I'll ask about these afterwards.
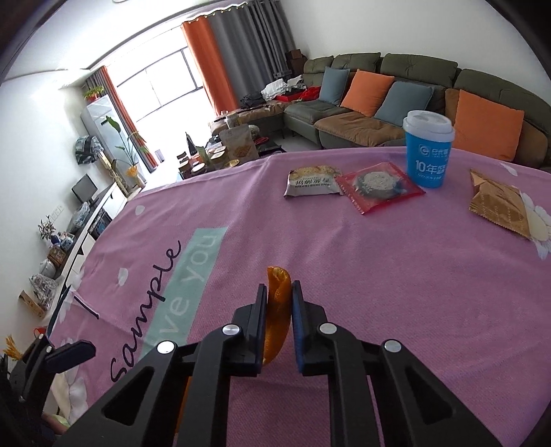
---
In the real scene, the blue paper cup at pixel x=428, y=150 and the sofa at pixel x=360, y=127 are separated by one hundred seventeen centimetres, point to point.
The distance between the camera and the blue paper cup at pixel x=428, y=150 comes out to sixteen centimetres.
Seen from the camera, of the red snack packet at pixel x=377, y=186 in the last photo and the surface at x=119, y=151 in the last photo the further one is the surface at x=119, y=151 in the last photo.
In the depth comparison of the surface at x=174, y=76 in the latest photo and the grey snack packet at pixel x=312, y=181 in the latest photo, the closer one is the grey snack packet at pixel x=312, y=181 in the latest photo.
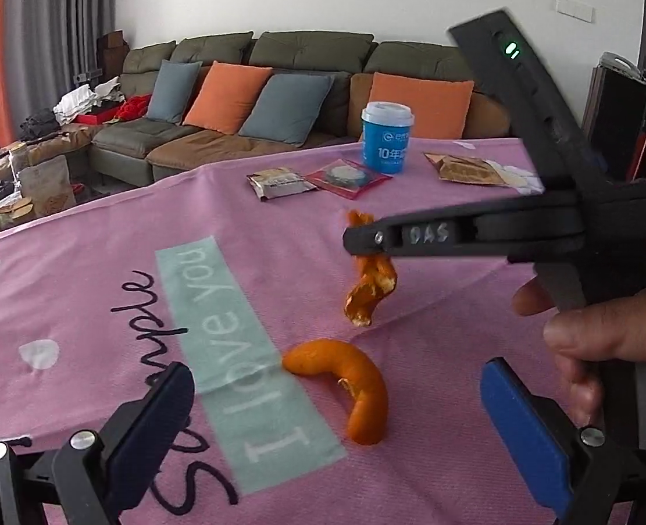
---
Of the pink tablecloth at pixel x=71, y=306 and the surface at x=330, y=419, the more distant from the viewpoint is the pink tablecloth at pixel x=71, y=306.
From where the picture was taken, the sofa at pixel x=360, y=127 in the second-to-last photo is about one hundred ten centimetres away.
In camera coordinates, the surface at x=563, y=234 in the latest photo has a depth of nine centimetres.
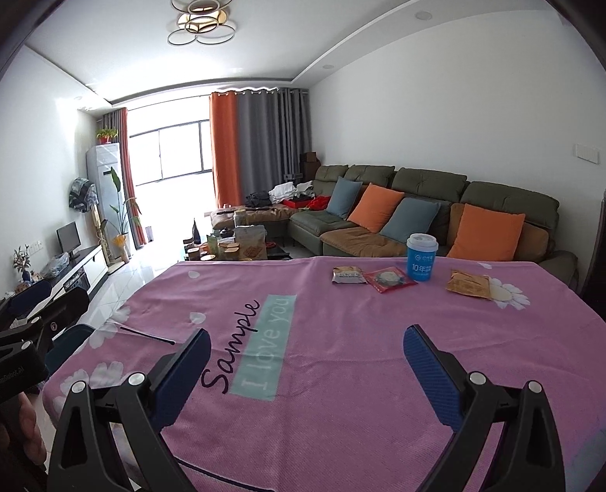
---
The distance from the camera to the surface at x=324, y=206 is two hundred fifty-six centimetres.
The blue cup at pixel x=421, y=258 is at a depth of thirty-eight centimetres.
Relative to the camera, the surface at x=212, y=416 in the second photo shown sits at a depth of fifteen centimetres.
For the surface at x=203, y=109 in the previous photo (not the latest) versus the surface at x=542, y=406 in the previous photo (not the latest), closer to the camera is the surface at x=542, y=406 in the previous photo (not the latest).
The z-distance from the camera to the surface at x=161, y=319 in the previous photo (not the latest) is nineteen centimetres.
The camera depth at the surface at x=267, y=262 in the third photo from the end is seventeen centimetres.
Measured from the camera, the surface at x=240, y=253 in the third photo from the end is nineteen centimetres away.
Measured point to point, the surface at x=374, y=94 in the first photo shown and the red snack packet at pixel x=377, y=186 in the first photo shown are one hundred fifty centimetres apart.
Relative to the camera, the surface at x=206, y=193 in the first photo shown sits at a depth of twenty-nine centimetres.
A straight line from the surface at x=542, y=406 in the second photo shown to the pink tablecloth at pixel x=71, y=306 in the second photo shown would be twenty-five centimetres long.
